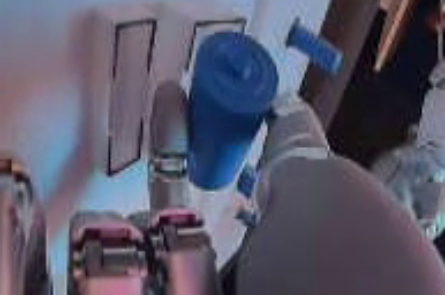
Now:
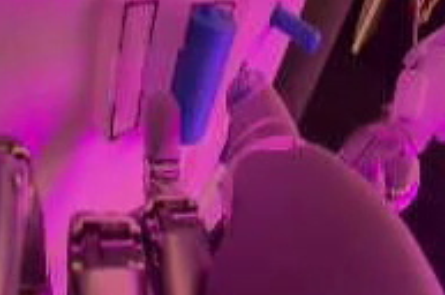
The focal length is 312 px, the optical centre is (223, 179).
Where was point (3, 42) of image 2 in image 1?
out of view
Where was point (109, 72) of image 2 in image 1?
[105, 100]
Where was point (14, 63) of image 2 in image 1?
out of view
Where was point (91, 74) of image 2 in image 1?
[86, 103]
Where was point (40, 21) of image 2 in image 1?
[24, 47]
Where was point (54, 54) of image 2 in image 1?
[42, 82]
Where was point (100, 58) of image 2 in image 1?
[95, 85]
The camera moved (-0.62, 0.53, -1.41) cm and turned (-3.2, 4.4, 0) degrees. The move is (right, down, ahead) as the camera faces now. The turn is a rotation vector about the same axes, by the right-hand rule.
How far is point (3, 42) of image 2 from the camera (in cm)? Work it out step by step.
Same point in image 1: out of view, so can't triangulate
Depth by eye: about 8.1 cm
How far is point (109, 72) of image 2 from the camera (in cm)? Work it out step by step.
Same point in image 1: (105, 100)
Lens distortion: too large to triangulate
Depth by eye: about 12.1 cm
